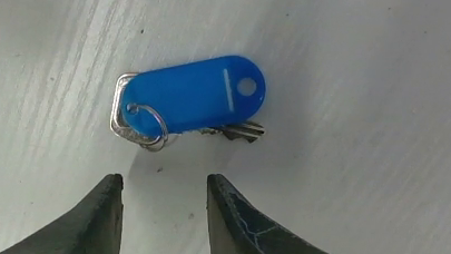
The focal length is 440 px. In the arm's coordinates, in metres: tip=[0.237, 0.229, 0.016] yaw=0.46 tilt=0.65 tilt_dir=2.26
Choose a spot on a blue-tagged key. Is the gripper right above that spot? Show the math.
Blue-tagged key: at (197, 96)
Spot straight below the gripper: (167, 176)
Error right in the image ≈ 0.011 m
Error up in the image ≈ 0.030 m
Image right, in the arm's axes = (cos(yaw), sin(yaw)) = (cos(0.46), sin(0.46)) = (0.896, 0.444)
Image up, in the arm's axes = (-sin(yaw), cos(yaw)) = (-0.444, 0.896)
Move = error right * image right + error up * image up = 0.011 * (0.896, 0.444) + 0.030 * (-0.444, 0.896) = (-0.003, 0.032) m
Target = tip + move = (0.237, 0.229) + (-0.003, 0.032) = (0.234, 0.261) m
Distance to move = sqrt((-0.003)^2 + 0.032^2) = 0.032 m
Lined up (within 0.02 m)? 0.032 >= 0.02, so no
